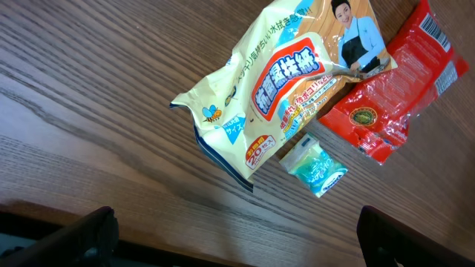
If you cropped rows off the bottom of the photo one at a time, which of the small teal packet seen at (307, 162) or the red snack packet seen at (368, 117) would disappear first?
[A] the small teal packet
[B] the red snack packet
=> [A]
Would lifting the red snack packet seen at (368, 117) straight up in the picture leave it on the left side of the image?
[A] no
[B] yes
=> [A]
